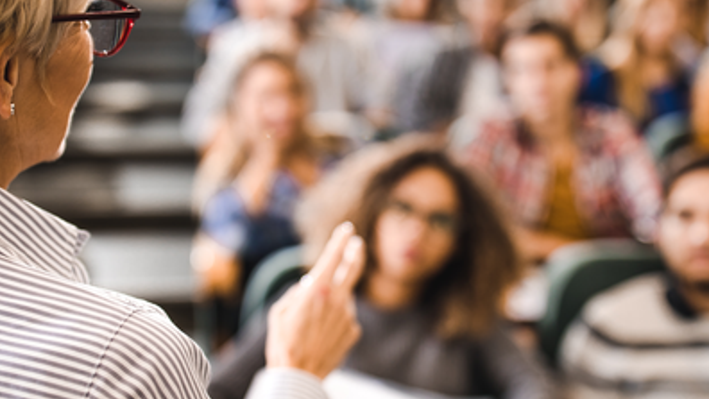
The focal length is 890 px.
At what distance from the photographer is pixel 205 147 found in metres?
2.73

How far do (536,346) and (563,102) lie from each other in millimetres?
1027

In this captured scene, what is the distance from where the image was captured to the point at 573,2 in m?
4.21

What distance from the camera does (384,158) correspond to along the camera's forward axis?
1.57 m

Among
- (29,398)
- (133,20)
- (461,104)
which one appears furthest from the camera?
(461,104)

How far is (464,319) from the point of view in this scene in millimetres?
1536

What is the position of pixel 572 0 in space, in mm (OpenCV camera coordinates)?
(1012, -923, 4222)

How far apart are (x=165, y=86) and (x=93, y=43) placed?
143 inches

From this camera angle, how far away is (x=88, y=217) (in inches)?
116

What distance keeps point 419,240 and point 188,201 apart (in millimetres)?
1763

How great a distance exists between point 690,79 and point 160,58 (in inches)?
97.8

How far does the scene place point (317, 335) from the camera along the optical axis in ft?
2.41

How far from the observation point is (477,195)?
62.4 inches

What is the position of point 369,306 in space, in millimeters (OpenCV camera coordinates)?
(26, 190, 1561)

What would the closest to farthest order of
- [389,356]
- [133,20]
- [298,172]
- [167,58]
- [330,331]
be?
[133,20]
[330,331]
[389,356]
[298,172]
[167,58]

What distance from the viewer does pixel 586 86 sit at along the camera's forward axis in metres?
3.36

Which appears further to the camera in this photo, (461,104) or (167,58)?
(167,58)

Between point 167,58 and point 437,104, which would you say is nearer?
point 437,104

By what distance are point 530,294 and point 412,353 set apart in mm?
508

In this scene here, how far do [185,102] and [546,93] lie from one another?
191cm

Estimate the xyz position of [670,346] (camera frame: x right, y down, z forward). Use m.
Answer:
(0.57, 0.26, 1.60)

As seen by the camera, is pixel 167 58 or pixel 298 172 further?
pixel 167 58

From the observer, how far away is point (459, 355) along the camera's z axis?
155 cm
